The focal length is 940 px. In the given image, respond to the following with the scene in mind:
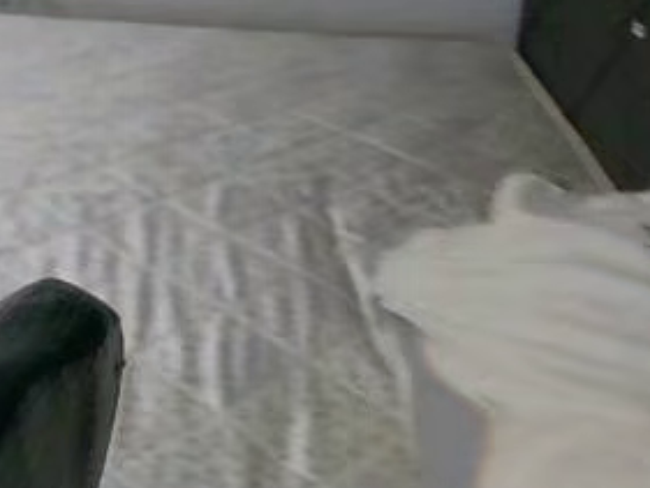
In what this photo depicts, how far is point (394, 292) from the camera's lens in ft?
2.263

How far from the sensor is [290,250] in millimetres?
883

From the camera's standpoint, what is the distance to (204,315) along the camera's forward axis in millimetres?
784

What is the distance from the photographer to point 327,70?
1281 millimetres

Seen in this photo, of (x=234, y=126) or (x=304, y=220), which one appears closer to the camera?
(x=304, y=220)

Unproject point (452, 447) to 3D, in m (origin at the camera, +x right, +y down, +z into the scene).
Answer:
(0.074, 0.119, 0.543)

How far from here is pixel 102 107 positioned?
1127 mm

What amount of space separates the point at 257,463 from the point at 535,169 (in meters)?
0.565

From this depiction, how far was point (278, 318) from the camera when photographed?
31.08 inches

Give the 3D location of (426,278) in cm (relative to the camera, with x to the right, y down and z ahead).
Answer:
(7.3, 2.5, 67.2)

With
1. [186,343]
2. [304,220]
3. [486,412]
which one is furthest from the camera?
[304,220]

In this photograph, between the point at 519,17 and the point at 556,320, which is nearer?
the point at 556,320

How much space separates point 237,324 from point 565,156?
1.675 ft

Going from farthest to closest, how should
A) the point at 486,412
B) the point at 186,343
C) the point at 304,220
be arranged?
the point at 304,220
the point at 186,343
the point at 486,412

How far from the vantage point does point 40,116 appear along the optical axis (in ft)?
3.567

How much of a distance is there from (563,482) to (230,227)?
0.510 metres

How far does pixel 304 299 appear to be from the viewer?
817 millimetres

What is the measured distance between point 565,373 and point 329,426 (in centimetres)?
21.6

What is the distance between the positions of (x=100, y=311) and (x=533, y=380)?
458mm

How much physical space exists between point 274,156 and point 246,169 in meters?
0.047

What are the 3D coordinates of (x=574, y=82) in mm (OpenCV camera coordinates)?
(311, -200, 1174)

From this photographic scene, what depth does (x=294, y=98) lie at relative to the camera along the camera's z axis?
1195 millimetres

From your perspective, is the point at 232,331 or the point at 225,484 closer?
the point at 225,484
